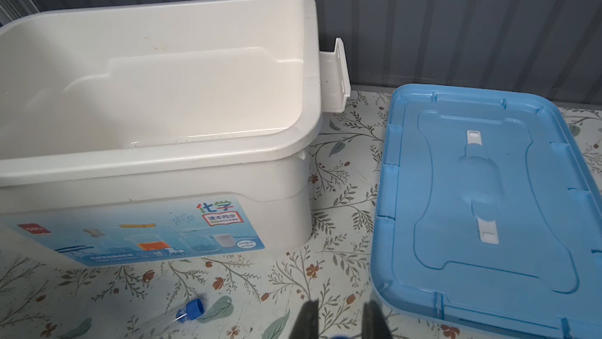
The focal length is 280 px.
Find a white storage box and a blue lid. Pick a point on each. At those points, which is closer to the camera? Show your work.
White storage box: pixel (140, 118), depth ≈ 38.4 cm
Blue lid: pixel (501, 254), depth ≈ 28.5 cm
Compare the depths: 28.5 < 38.4
Closer to the camera: blue lid
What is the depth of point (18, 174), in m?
0.158
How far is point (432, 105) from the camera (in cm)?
44.2
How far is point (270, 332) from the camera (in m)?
0.254
